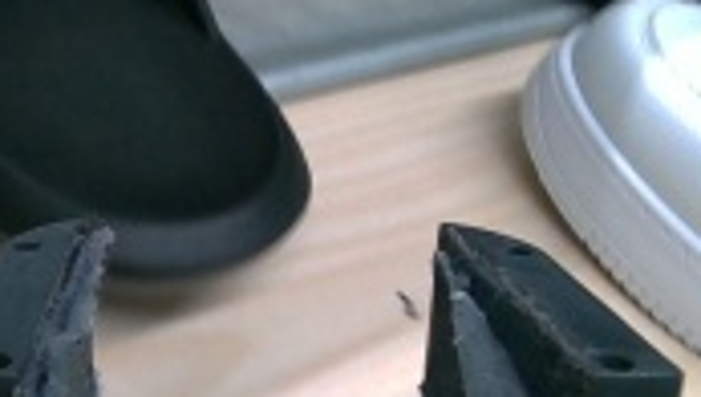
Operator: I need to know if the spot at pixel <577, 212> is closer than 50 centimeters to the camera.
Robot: Yes
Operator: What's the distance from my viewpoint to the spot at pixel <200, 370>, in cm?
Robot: Approximately 21.3 centimeters
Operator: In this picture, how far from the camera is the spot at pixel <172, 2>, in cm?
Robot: Approximately 25.5 centimeters
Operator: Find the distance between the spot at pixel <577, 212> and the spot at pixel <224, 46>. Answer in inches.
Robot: Approximately 4.7 inches
